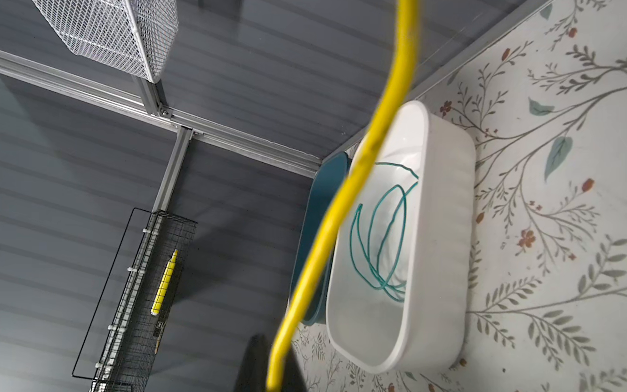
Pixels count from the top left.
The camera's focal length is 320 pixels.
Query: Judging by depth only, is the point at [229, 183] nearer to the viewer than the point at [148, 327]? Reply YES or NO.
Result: NO.
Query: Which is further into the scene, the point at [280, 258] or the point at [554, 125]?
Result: point at [280, 258]
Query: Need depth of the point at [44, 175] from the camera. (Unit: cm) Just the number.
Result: 69.3
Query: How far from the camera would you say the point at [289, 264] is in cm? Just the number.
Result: 86.6
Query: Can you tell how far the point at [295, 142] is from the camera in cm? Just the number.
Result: 83.1
